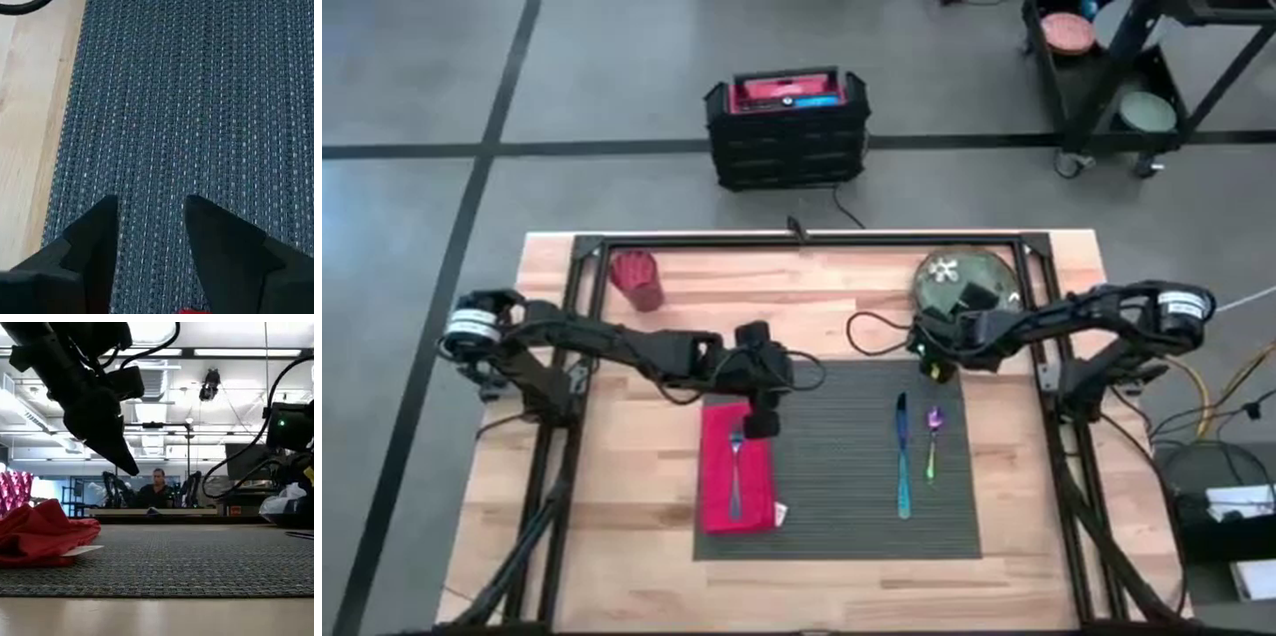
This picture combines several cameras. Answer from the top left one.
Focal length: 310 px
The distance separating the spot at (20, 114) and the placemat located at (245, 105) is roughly 16.3cm.
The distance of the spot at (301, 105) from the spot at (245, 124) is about 3.7cm.
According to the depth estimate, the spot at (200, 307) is 17.7cm from the camera.
